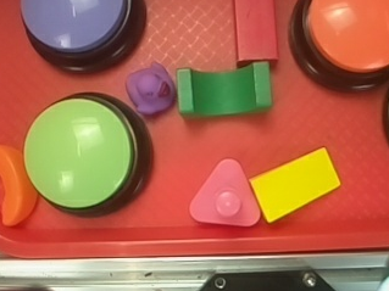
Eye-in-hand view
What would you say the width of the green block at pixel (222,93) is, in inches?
1.2 inches, roughly.
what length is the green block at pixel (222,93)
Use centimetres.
I make the green block at pixel (222,93) about 6.2 centimetres.
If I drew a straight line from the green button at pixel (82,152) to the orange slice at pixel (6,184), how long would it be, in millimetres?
65 millimetres or so.
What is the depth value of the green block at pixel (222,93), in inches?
Maybe 11.1 inches.
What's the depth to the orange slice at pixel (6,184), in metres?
About 0.271 metres.
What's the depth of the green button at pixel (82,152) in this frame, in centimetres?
Estimated at 25.5 centimetres.
